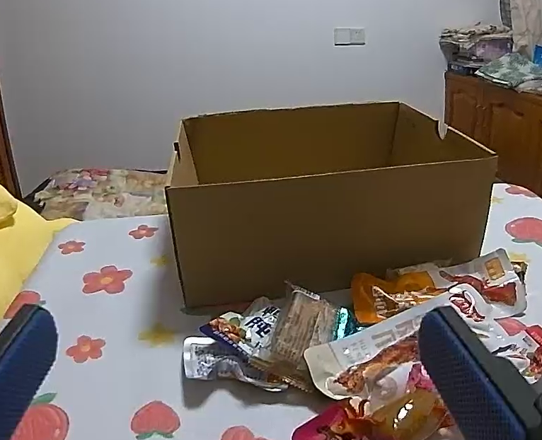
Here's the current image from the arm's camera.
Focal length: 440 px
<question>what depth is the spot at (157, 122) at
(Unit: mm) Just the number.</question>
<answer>2157</answer>
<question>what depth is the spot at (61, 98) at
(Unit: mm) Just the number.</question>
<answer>2019</answer>
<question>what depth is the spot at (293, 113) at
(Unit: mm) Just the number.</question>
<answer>556</answer>
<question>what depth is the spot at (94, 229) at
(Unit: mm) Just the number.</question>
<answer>538</answer>
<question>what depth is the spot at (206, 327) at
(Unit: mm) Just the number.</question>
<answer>326</answer>
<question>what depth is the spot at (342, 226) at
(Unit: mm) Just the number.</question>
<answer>372</answer>
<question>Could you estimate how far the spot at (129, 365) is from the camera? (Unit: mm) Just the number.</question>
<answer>324</answer>
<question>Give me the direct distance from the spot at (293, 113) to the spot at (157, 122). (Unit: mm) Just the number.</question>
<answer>1755</answer>
